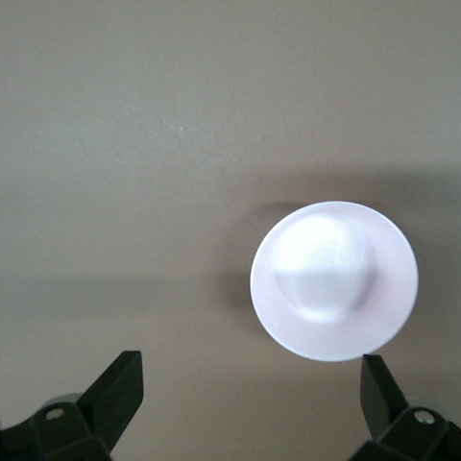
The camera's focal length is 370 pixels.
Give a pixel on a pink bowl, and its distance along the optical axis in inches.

(335, 280), 12.2 inches

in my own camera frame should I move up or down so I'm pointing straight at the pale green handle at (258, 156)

I don't see any pale green handle in this image.

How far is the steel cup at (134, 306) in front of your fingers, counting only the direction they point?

I can't tell, because I don't see any steel cup.

